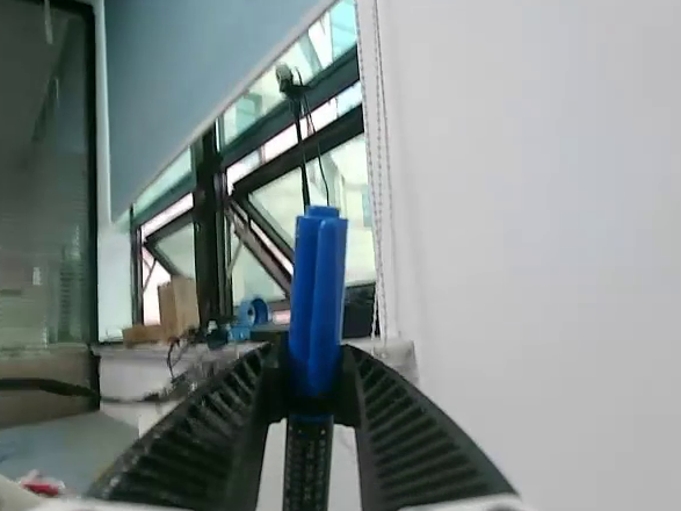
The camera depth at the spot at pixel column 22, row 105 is 7.3 feet.
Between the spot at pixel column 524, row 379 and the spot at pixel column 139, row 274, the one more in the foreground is the spot at pixel column 524, row 379.
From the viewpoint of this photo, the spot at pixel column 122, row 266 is 7.7 feet away.
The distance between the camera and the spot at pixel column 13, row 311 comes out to 6.9 feet.
